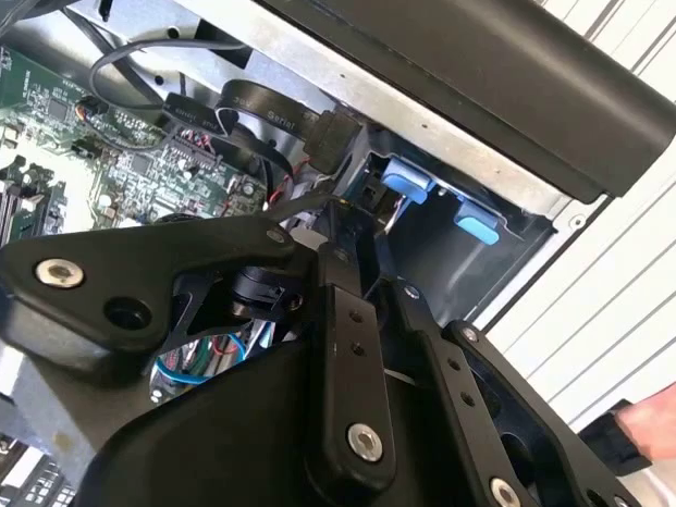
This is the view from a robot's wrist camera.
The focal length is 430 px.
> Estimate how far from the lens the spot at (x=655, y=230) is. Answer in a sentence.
Along the camera's viewing axis, the spot at (x=655, y=230) is 31.4cm out.
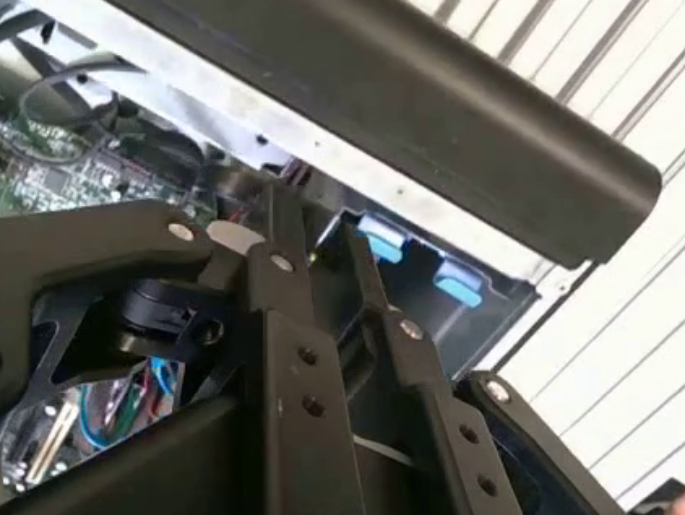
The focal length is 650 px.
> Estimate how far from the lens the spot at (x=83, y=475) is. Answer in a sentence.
Along the camera's viewing axis, the spot at (x=83, y=475) is 6.7cm out.
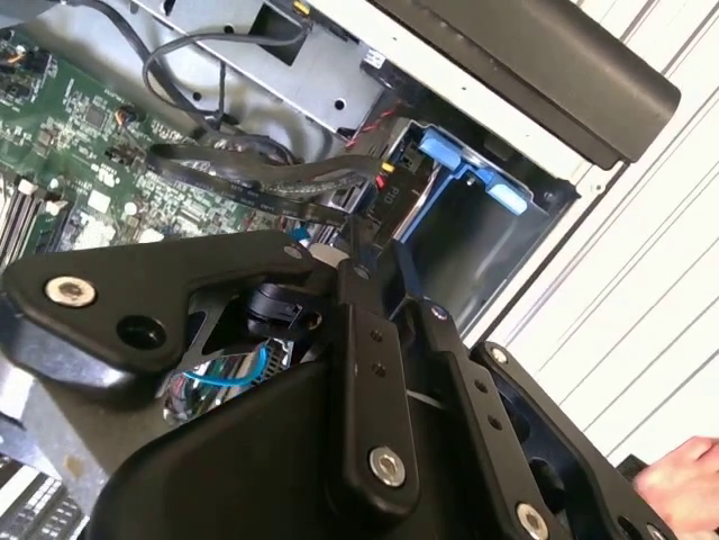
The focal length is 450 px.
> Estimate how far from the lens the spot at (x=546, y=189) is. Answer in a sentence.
Along the camera's viewing axis, the spot at (x=546, y=189) is 17.2cm out.
